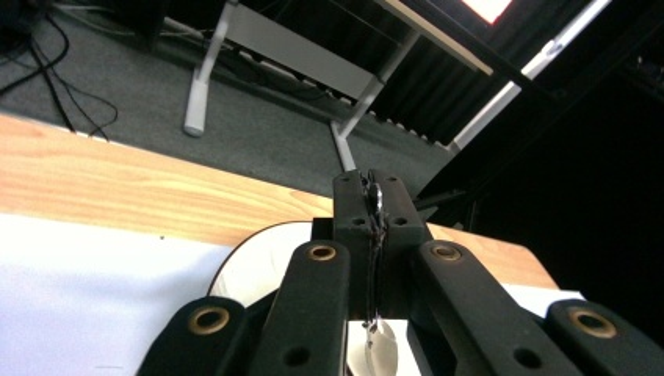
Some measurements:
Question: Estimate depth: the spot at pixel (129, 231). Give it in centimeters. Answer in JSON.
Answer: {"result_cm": 20.1}

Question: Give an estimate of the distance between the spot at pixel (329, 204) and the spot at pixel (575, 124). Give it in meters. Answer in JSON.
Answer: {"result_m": 1.313}

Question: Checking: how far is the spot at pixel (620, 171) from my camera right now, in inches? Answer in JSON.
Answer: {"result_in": 43.5}

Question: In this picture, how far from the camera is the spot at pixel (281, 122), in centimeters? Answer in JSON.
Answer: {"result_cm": 167.4}

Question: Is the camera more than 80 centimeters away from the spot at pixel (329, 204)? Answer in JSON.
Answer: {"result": false}

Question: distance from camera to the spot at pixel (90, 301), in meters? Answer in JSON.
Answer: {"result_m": 0.164}

